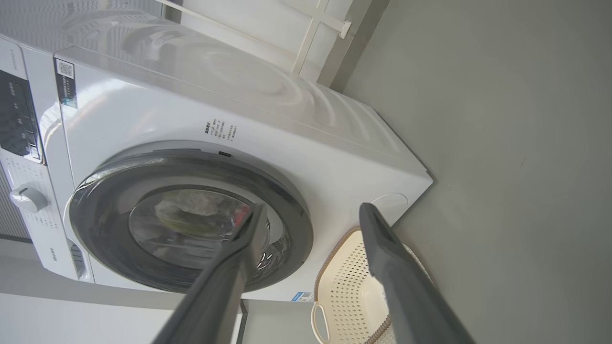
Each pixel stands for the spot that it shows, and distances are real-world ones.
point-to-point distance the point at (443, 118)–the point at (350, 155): 288 millimetres
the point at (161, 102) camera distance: 324 millimetres
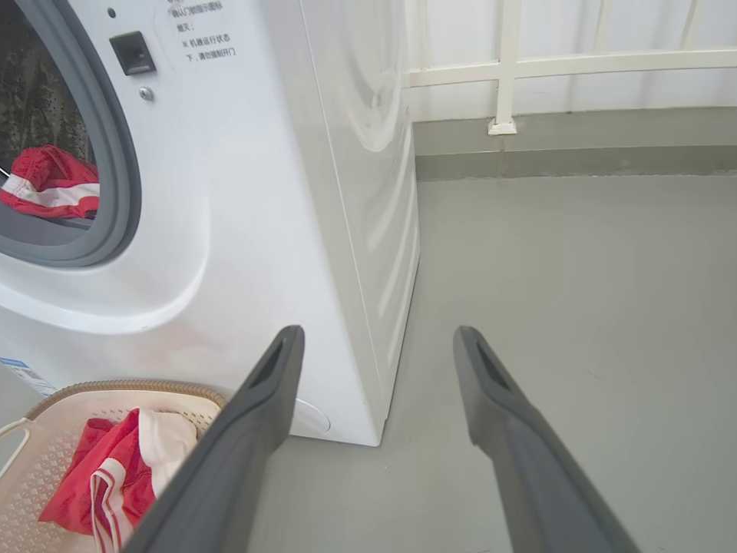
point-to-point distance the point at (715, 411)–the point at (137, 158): 646 millimetres
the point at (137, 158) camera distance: 264 millimetres
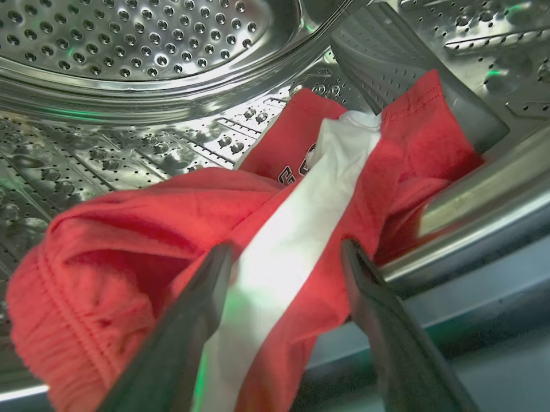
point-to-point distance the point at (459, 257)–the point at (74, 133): 350 millimetres
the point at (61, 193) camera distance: 247 millimetres
